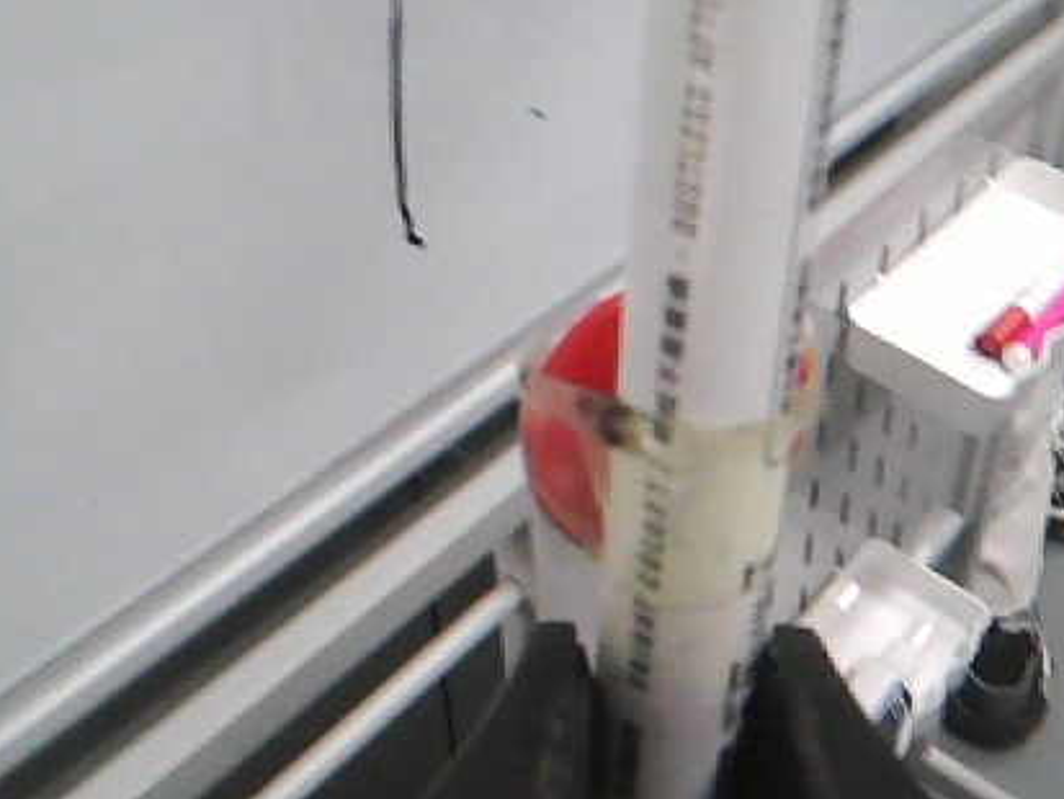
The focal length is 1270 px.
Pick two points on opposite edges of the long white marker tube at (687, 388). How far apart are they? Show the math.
Physical size ≈ 1.3 cm
Edges: (621, 380), (788, 401)
Size in the image = √((788 - 621)² + (401 - 380)²) = 168 px
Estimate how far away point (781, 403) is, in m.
0.10
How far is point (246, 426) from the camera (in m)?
0.31
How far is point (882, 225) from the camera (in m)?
0.60
